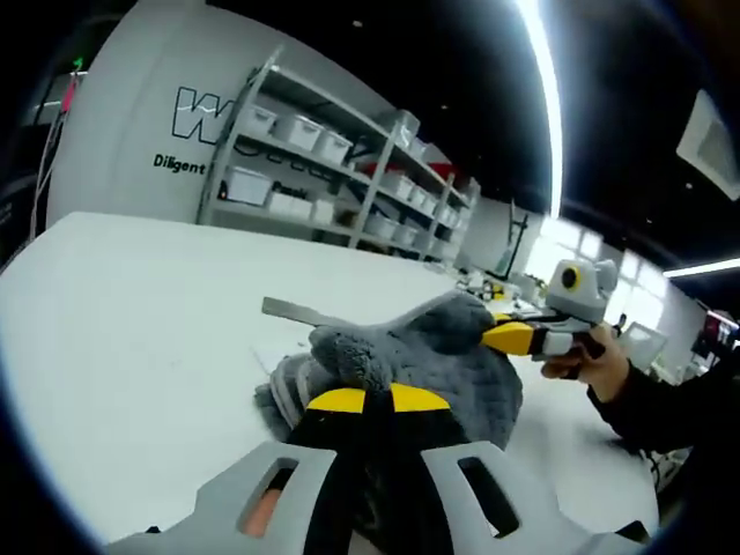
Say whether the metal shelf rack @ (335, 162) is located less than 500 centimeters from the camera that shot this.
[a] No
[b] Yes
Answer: b
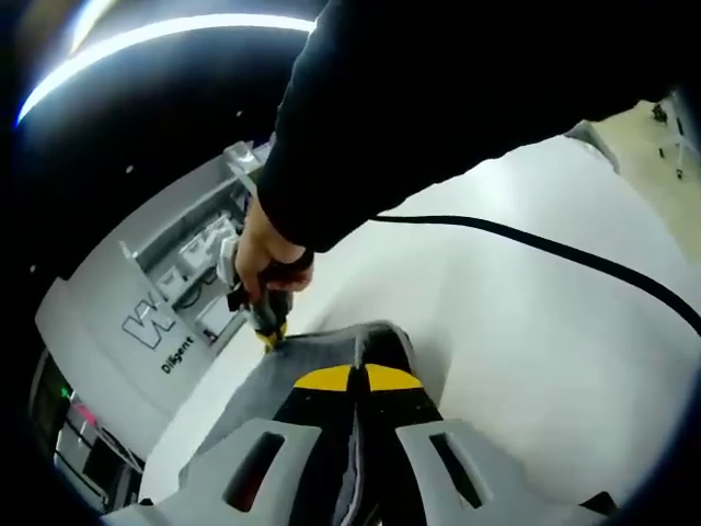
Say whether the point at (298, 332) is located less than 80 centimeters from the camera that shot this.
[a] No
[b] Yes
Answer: b
